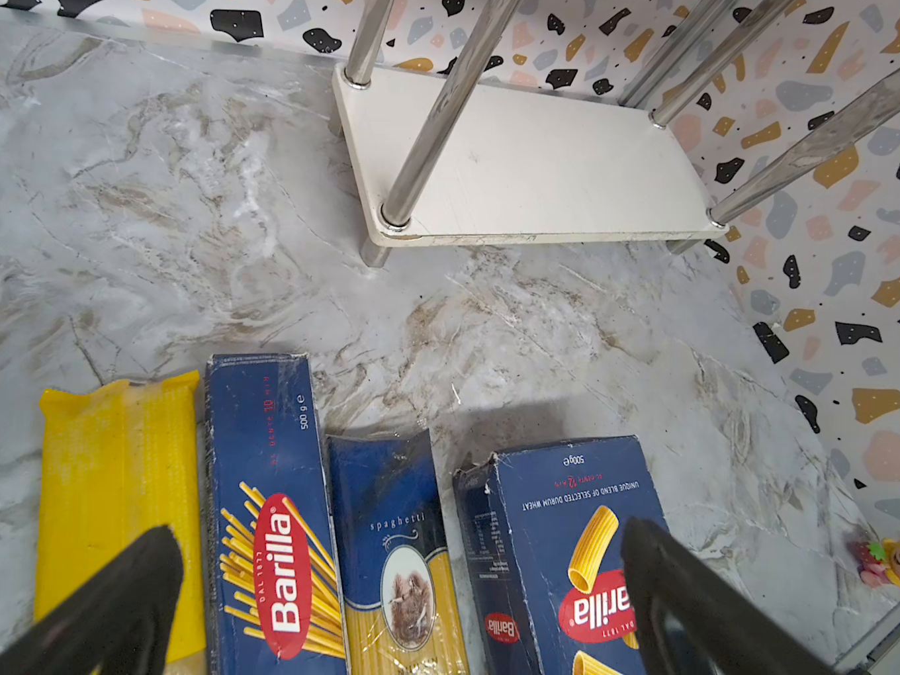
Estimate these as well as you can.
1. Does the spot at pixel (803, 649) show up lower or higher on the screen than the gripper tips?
lower
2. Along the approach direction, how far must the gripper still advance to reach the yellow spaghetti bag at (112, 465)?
13 centimeters
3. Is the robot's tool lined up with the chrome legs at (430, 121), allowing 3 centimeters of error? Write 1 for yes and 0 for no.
0
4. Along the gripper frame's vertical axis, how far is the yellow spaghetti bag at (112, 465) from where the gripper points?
12 centimeters down
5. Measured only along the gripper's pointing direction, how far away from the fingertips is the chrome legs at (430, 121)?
25 centimeters
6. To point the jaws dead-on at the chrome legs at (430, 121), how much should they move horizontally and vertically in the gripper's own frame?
2 centimeters right, 5 centimeters up
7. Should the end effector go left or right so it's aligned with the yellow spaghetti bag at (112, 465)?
left
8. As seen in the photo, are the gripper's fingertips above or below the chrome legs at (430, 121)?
below
